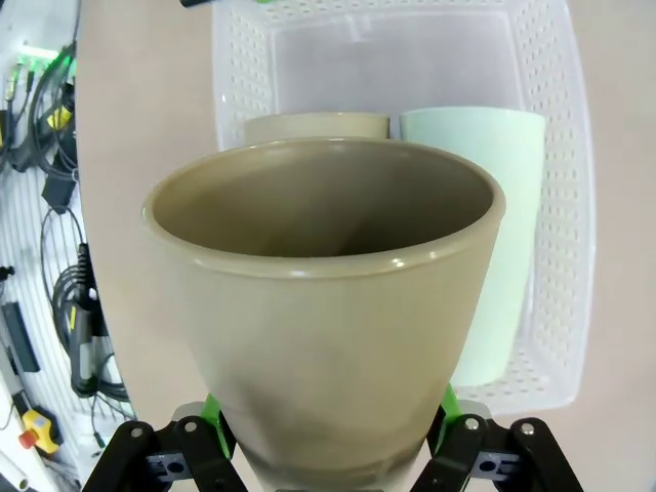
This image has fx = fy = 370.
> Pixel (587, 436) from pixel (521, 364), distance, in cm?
approx. 14.0 cm
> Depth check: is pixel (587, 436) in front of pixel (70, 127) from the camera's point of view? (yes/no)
yes
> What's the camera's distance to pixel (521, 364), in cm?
approx. 24.1 cm
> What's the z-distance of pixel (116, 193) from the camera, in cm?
approx. 29.6 cm
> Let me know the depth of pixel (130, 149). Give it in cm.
approx. 28.5 cm
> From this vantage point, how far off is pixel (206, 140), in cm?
approx. 27.2 cm
